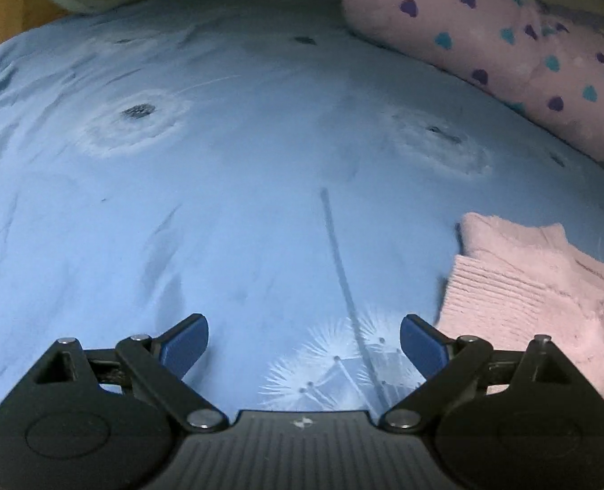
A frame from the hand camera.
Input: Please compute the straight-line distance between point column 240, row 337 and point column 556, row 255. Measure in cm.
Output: 27.3 cm
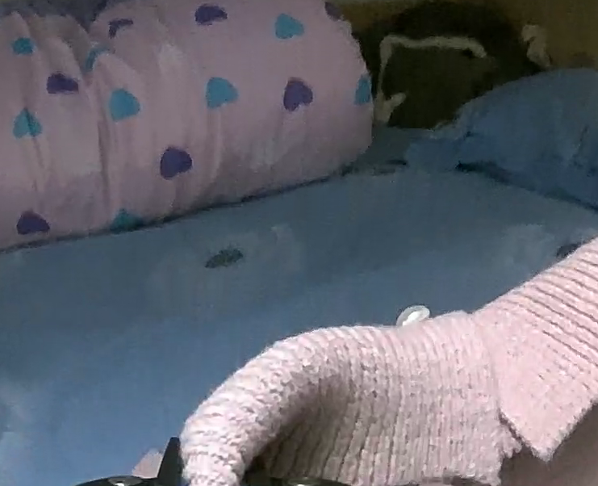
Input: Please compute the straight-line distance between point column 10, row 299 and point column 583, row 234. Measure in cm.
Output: 65.0 cm
